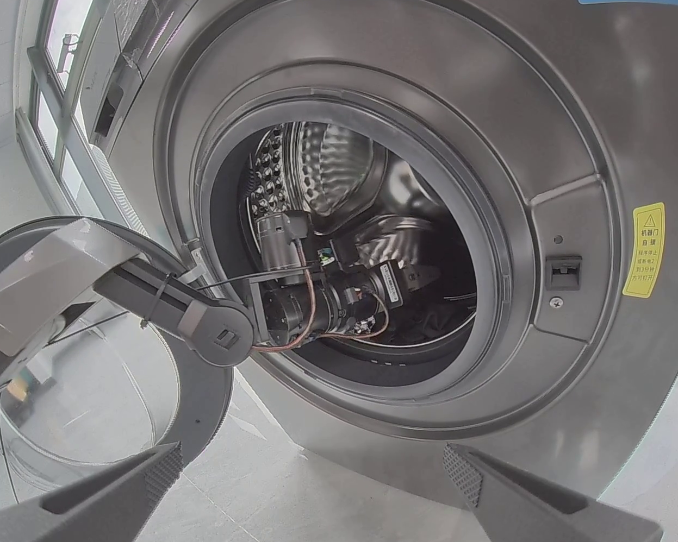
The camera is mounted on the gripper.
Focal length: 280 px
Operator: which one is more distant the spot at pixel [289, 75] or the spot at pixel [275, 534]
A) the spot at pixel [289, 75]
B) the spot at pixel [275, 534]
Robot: B)
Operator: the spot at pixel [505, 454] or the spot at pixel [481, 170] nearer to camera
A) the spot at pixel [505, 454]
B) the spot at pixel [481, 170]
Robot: B)
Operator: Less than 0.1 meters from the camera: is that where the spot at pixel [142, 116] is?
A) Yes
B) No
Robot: B)
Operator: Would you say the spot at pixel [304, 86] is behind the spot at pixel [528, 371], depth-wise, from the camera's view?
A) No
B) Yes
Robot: A)
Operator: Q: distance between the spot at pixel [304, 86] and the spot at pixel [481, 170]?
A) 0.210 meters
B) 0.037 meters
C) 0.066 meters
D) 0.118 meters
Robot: D)
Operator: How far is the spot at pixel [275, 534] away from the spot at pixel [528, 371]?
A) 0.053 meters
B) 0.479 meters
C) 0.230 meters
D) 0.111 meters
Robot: B)
